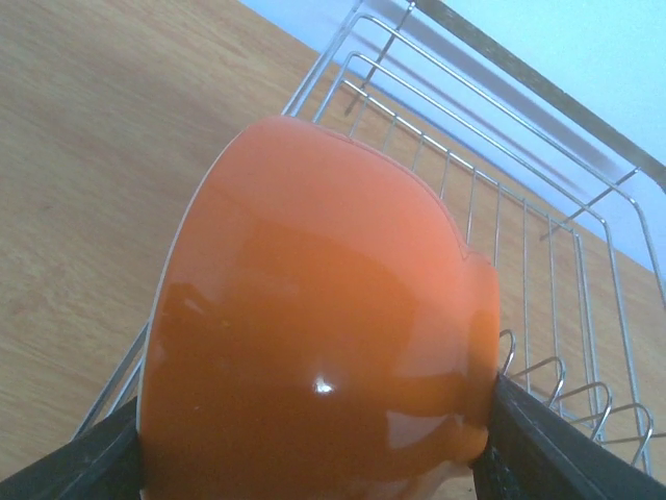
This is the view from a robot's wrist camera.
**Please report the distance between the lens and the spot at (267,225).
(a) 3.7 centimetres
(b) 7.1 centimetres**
(b)

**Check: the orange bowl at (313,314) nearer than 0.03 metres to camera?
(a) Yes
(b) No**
(b)

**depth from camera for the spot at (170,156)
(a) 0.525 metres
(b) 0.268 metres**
(b)

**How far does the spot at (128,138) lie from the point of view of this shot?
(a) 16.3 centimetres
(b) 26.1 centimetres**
(b)

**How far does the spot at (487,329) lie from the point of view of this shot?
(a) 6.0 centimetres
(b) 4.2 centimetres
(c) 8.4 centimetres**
(c)

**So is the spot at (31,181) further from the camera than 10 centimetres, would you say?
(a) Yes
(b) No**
(a)

